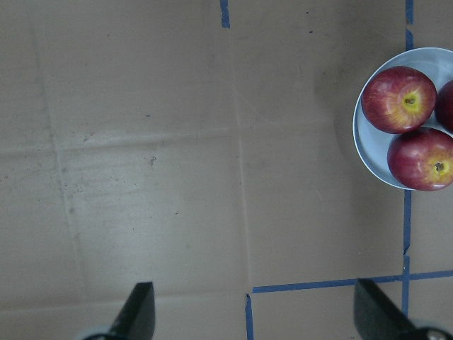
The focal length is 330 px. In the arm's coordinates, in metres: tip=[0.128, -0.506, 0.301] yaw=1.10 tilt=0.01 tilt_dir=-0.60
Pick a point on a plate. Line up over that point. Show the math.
Plate: pixel (433, 61)
Spot straight below the gripper: (237, 184)
Offset right in the picture ≈ 0.256 m
Offset up in the picture ≈ 0.157 m
Picture right, in the arm's axes = (cos(yaw), sin(yaw)) = (cos(1.10), sin(1.10)) = (0.454, 0.891)
Picture up, in the arm's axes = (-sin(yaw), cos(yaw)) = (-0.891, 0.454)
Move = offset right × picture right + offset up × picture up = 0.256 × (0.454, 0.891) + 0.157 × (-0.891, 0.454) = (-0.024, 0.299) m
Target = tip + move = (0.128, -0.506) + (-0.024, 0.299) = (0.104, -0.207) m
Length of the move = √((-0.024)² + 0.299²) = 0.300 m
Lined up before the move (within 0.02 m)? 0.300 ≥ 0.02, so no
